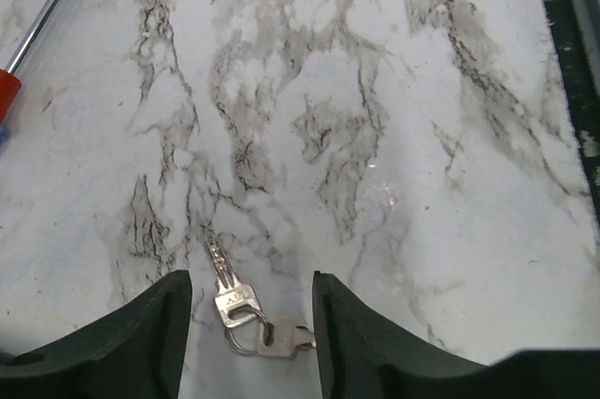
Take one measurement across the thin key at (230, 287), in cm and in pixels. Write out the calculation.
Physical span ~ 4.1 cm
Edges: (211, 239), (245, 323)
Span in the image = sqrt((245 - 211)**2 + (323 - 239)**2) = 91 px
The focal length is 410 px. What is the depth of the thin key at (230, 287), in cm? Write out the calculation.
Distance from the camera = focal length * physical span / span in the image = 410 * 4.1 / 91 = 18.5 cm
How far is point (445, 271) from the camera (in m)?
0.184
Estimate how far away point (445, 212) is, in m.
0.189
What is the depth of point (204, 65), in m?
0.211
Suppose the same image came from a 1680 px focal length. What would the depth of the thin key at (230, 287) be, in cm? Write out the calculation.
Distance from the camera = focal length * physical span / span in the image = 1680 * 4.1 / 91 = 75.7 cm
